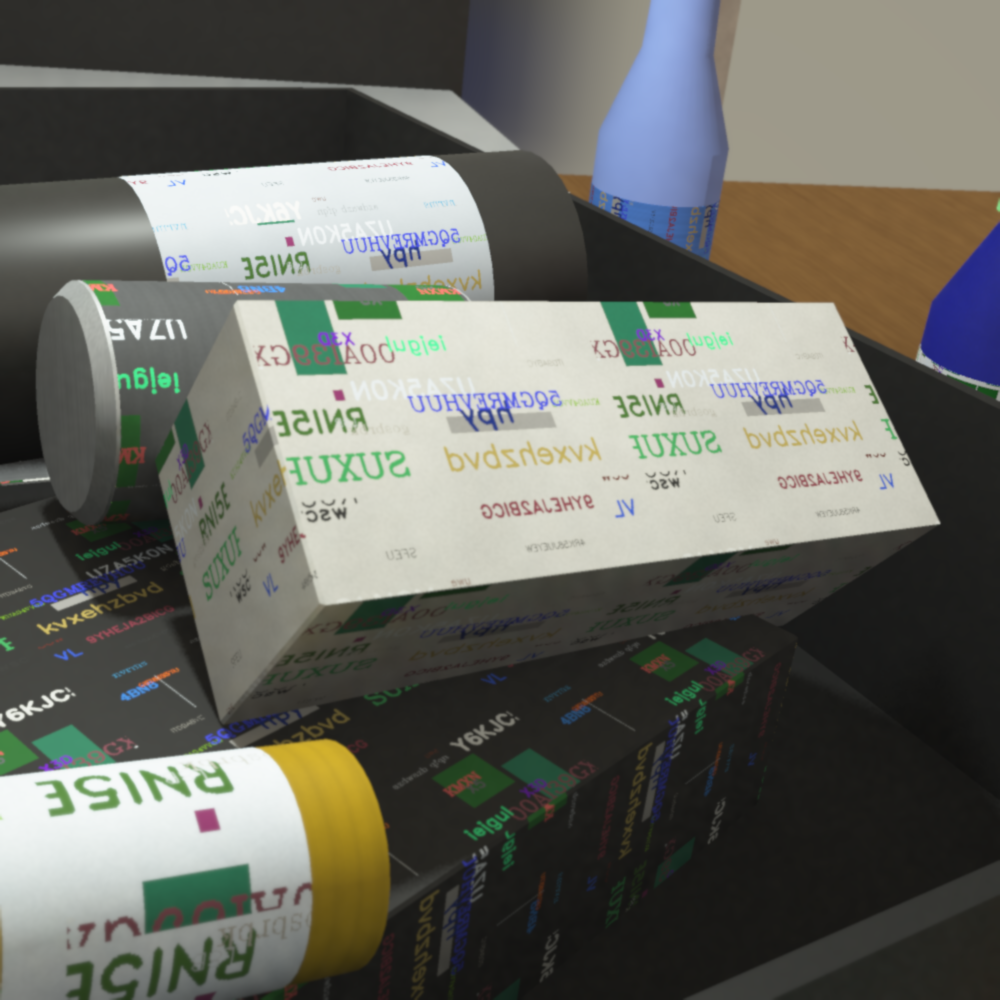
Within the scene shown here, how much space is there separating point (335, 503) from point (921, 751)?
0.25m

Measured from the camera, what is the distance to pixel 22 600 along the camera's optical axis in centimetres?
34.7

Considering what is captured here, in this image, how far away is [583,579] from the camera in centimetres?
29.6

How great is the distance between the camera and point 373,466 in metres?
0.28

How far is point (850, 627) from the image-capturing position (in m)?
0.46

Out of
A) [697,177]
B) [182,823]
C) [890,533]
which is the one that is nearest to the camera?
[182,823]

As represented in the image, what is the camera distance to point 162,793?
0.21m

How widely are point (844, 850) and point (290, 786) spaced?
8.53 inches

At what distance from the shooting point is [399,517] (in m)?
0.27

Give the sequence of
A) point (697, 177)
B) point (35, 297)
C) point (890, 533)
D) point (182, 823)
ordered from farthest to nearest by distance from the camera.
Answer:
point (697, 177)
point (35, 297)
point (890, 533)
point (182, 823)

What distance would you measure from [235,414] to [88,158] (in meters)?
0.44

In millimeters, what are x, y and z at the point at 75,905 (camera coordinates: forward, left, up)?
(198, 64, -61)

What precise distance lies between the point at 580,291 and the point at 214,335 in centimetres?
17.6

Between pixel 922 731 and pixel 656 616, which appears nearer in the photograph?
pixel 656 616

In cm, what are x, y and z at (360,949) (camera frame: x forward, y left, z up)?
(22.9, 2.4, -7.8)

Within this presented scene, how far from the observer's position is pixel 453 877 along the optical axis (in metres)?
0.28

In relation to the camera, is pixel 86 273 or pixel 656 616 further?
pixel 86 273

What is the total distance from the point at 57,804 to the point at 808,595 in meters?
0.24

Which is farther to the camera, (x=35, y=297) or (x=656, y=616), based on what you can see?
(x=35, y=297)

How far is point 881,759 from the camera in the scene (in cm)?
42.7

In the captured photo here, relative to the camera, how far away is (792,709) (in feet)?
1.47

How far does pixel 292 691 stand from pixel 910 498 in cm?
17.2

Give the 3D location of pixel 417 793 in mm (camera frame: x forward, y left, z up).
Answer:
(295, 18, -66)
